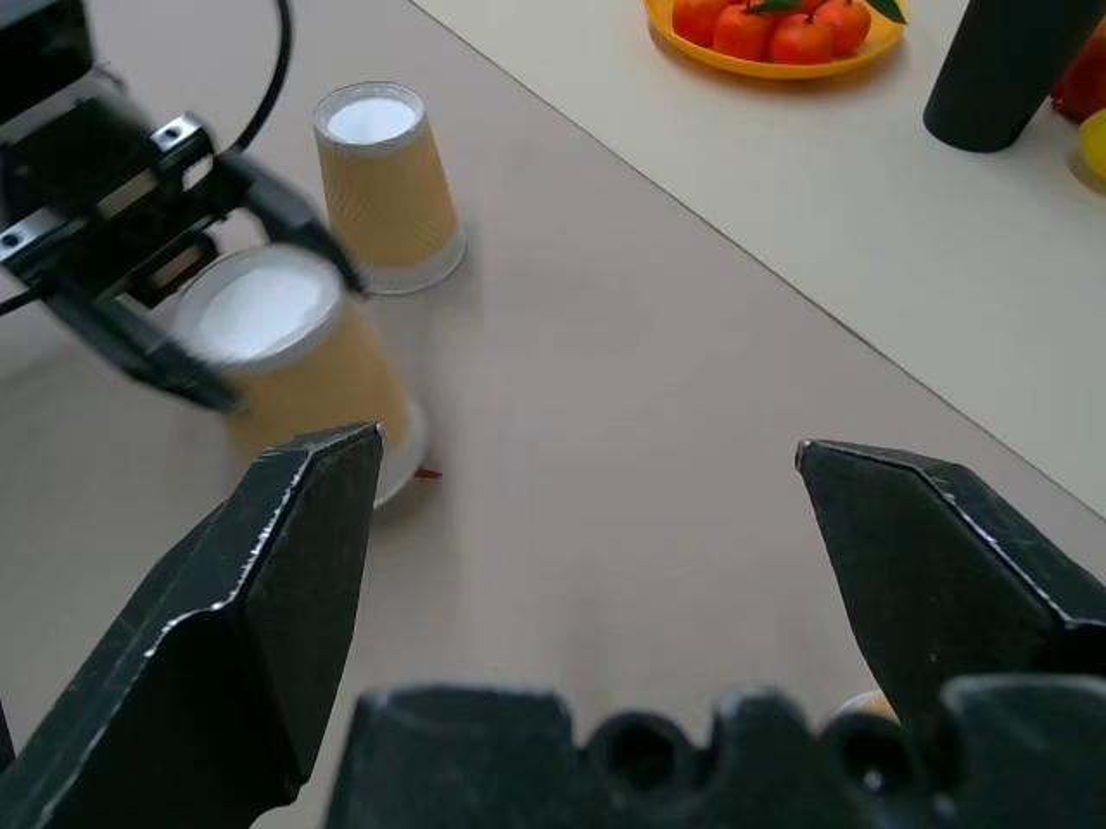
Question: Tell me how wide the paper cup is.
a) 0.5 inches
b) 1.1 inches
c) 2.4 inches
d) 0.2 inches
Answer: c)

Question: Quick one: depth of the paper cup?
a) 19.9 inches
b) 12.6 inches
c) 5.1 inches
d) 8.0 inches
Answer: b)

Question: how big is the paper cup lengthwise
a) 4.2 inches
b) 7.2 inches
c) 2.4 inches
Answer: a)

